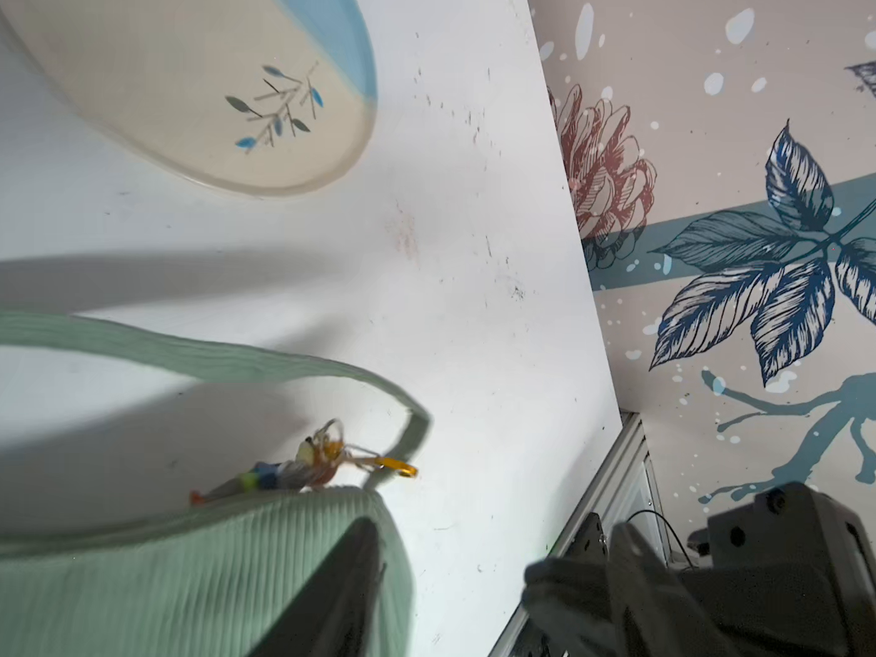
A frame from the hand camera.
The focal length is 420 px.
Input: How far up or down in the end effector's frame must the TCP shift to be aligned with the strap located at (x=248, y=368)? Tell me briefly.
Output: The gripper should go 6.5 cm down.
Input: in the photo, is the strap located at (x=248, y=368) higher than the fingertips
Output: Yep.
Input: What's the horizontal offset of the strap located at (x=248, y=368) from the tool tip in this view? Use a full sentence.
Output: Seen from the wrist camera, the strap located at (x=248, y=368) is offset from the fingertips by 15.3 cm left.
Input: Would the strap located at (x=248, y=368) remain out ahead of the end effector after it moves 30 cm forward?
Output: nope
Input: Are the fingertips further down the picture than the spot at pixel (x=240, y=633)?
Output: Nope.
